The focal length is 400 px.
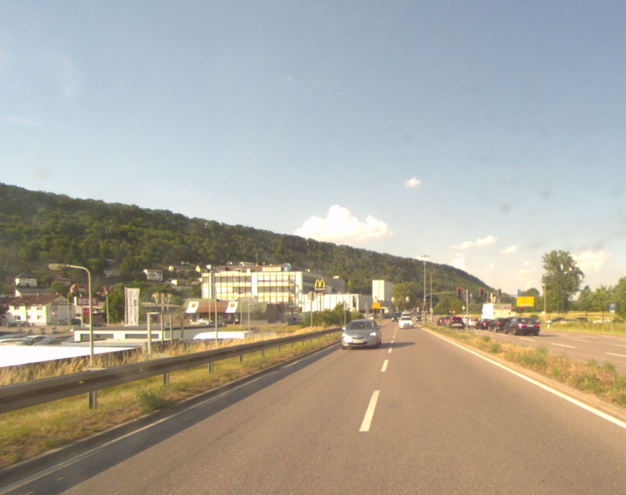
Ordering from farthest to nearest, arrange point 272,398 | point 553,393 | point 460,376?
1. point 460,376
2. point 272,398
3. point 553,393

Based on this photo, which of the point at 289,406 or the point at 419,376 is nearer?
the point at 289,406

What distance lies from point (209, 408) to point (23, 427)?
8.48 ft

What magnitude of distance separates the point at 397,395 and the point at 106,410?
5124 mm

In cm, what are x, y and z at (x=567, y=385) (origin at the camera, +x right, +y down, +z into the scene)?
(510, 270, 690)

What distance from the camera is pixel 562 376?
7.58m

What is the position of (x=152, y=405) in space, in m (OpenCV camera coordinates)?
(-2.58, 2.66, 7.27)

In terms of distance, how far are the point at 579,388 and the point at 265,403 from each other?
6211 mm

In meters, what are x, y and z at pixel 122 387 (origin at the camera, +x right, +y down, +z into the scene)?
(-3.00, 2.34, 7.31)

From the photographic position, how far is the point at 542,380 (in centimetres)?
773

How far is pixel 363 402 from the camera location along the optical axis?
7.49 metres

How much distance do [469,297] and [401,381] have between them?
584 inches

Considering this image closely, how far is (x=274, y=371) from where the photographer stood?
12.8 m

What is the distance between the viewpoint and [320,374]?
1188 centimetres

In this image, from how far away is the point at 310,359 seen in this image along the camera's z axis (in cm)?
1646

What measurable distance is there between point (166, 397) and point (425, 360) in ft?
28.2

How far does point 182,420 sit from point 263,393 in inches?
93.2

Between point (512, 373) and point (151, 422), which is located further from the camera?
point (512, 373)

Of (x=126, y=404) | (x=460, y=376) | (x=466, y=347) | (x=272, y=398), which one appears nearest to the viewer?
(x=126, y=404)

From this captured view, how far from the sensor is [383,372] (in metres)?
11.4

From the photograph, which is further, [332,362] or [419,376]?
[332,362]

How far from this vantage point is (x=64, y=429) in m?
6.44

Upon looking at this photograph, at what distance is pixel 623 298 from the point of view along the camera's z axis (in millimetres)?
52876
